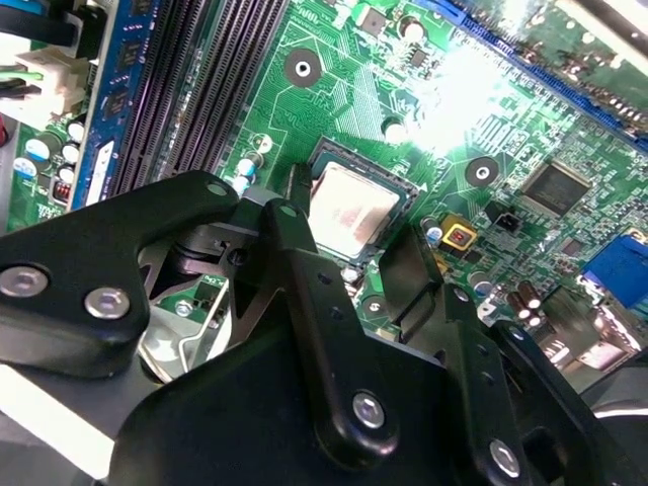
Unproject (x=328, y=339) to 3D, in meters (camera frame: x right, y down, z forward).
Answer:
(0.001, 0.018, 0.073)

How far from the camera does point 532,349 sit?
0.112m

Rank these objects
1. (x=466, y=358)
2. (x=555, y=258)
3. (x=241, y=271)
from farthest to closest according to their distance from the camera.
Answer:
(x=555, y=258)
(x=241, y=271)
(x=466, y=358)

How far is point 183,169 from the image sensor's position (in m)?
0.146

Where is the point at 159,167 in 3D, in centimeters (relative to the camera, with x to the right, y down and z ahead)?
(-6.1, -2.7, 14.7)

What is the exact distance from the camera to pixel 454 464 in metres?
0.069

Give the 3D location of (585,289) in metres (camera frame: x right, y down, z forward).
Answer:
(0.115, 0.021, 0.175)

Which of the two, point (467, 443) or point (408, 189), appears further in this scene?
point (408, 189)

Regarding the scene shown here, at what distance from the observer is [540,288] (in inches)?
7.03

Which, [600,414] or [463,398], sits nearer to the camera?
[463,398]

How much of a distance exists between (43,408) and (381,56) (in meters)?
0.126

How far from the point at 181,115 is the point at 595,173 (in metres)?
0.153

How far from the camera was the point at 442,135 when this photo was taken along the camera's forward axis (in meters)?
0.143

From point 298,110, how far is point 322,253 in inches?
2.25

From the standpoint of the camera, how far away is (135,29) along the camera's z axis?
107 millimetres

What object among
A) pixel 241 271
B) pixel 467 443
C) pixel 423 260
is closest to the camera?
pixel 467 443

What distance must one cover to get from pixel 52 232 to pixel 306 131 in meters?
0.091

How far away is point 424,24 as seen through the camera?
0.124 m

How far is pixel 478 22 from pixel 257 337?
0.341 ft

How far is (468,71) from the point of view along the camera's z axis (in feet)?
0.430

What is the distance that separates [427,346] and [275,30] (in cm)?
10.4

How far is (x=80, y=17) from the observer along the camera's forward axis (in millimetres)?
105

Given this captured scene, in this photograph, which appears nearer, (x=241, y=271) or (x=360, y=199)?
(x=241, y=271)
